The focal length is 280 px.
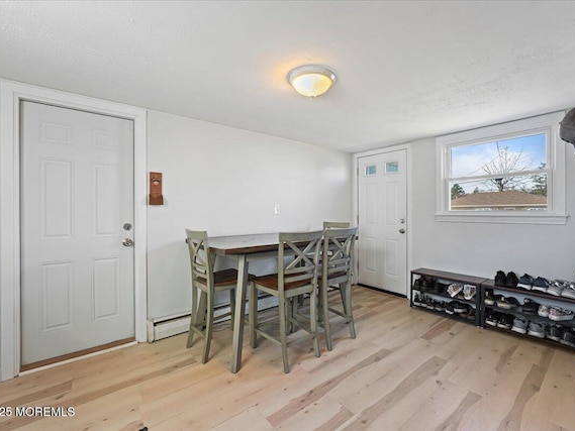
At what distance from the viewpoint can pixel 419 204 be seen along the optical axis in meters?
3.61

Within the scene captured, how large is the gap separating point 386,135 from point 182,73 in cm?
245

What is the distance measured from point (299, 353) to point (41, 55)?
273 cm

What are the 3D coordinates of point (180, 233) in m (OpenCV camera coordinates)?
(-1.07, 0.18, 2.82)

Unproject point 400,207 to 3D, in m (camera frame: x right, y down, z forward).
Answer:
(1.59, -0.11, 3.81)

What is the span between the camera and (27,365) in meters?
2.19

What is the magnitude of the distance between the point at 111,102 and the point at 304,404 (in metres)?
2.81

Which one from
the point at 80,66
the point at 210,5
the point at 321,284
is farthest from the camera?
the point at 321,284

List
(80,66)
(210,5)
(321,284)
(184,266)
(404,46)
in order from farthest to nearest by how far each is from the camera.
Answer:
1. (184,266)
2. (321,284)
3. (80,66)
4. (404,46)
5. (210,5)

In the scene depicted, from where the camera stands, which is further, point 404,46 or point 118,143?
point 118,143

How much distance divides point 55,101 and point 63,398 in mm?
2144

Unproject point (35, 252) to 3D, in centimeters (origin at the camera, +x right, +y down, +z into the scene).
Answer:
(-195, 29, 223)

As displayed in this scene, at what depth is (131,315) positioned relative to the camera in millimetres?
2627

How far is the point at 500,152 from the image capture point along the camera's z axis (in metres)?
2.94

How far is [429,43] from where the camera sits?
60.2 inches

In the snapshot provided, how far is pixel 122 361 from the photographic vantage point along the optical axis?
89.5 inches

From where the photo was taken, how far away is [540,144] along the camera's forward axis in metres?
2.68

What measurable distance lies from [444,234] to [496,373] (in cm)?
172

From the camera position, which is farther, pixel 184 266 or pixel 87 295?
pixel 184 266

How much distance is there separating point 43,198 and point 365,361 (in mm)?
2851

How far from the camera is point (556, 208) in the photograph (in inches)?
100

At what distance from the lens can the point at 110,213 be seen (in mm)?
2516

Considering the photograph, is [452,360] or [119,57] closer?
[119,57]
